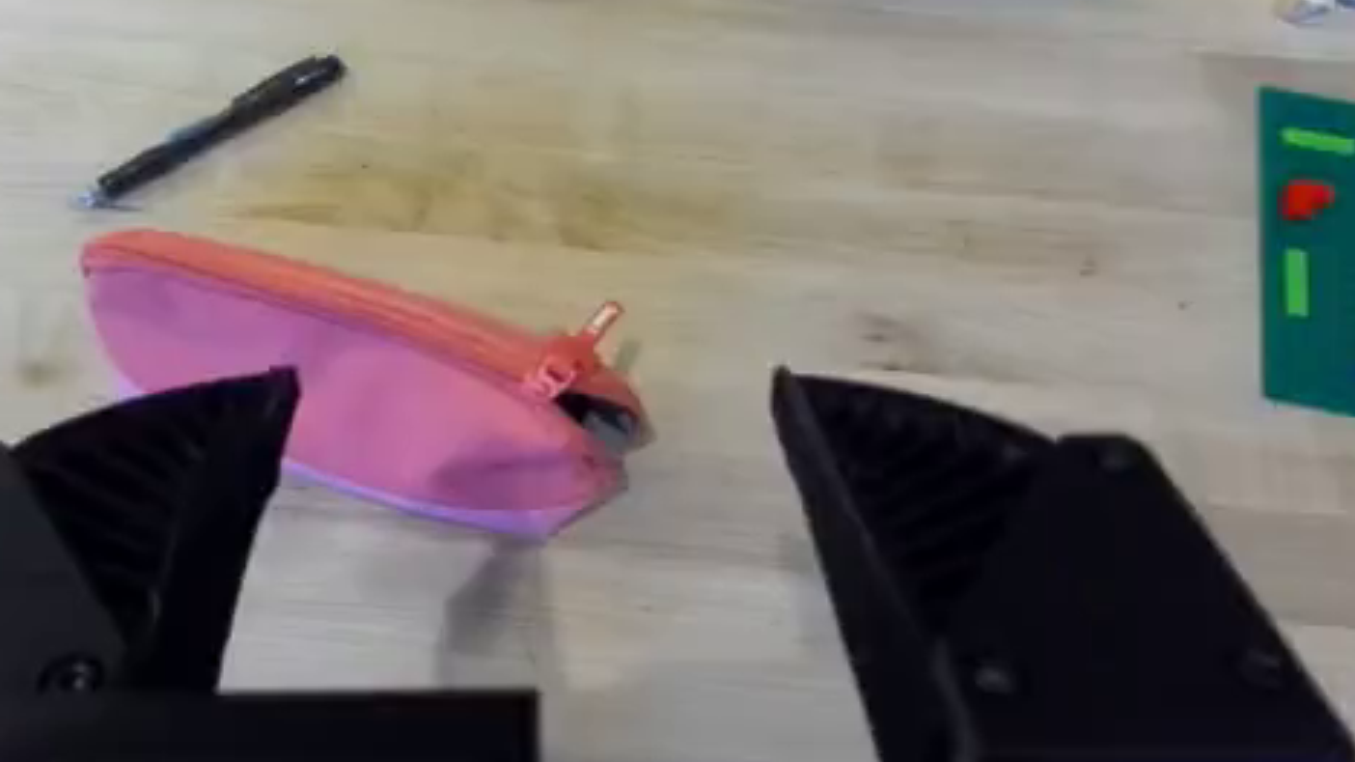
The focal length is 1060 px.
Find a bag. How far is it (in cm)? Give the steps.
Location: (354, 386)
Opposite edges: (100, 344), (646, 432)
Span in pixels = sqrt((646 - 100)^2 + (432 - 344)^2) = 553 px
Real span: about 23.0 cm
Depth = focal length * real span / span in pixels = 1060 * 23.0 / 553 = 44.1 cm
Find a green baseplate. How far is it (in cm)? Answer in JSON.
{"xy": [1353, 256], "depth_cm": 48.1}
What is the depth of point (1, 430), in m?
0.464
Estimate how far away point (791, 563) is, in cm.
44.1
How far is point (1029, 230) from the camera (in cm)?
49.4
